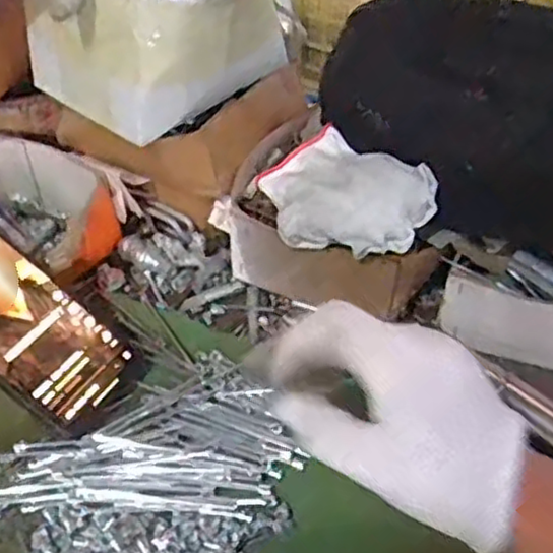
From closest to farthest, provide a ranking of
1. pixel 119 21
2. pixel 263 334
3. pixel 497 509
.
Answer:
pixel 497 509
pixel 119 21
pixel 263 334

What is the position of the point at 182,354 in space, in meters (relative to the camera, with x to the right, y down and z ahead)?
(-0.062, 0.052, 0.467)

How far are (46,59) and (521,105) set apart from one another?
1.056 ft

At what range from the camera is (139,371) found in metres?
0.46

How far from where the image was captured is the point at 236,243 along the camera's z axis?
494 millimetres

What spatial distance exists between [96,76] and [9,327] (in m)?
0.17

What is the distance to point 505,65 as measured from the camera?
44.2cm

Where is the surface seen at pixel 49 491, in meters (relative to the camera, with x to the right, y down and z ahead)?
(-0.130, 0.123, 0.396)

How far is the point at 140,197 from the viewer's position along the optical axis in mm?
555

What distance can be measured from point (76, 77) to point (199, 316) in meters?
0.18

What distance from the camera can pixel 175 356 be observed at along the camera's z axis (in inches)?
18.33

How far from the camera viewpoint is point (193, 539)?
374 mm

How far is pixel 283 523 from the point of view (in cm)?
38.0

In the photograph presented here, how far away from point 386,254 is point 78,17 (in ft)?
0.80

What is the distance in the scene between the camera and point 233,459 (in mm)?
408

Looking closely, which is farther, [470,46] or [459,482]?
[470,46]

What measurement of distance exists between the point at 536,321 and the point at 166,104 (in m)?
0.27

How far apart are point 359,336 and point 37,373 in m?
0.23

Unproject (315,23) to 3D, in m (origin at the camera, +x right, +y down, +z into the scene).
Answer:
(0.079, -0.513, 1.483)

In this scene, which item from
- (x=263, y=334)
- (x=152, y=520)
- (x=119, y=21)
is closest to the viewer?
(x=152, y=520)

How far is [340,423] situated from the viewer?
0.973 ft

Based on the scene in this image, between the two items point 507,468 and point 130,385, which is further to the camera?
point 130,385

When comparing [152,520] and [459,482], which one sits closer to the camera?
[459,482]
